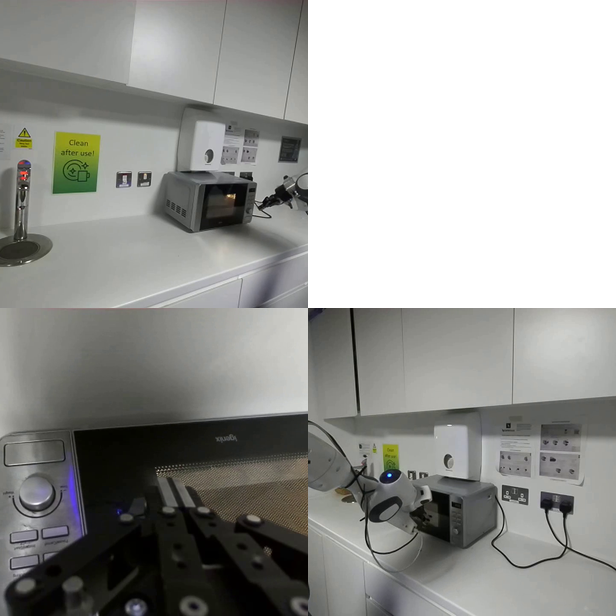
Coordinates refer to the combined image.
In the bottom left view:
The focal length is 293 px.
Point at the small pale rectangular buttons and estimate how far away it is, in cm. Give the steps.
Location: (23, 536)
Edges: (10, 538), (38, 534)
Size in the image = √((38 - 10)² + (538 - 534)²) = 28 px
Real size ≈ 2.4 cm
Depth = focal length × real size / size in the image = 293 × 2.4 / 28 = 25.1 cm
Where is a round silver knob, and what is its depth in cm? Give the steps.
Location: (37, 493)
Edges: (19, 493), (54, 493)
Size in the image = 54 - 19 = 35 px
Real size ≈ 3.2 cm
Depth = focal length × real size / size in the image = 293 × 3.2 / 35 = 26.8 cm
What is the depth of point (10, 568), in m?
0.24
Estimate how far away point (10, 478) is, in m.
0.28
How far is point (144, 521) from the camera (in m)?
0.12
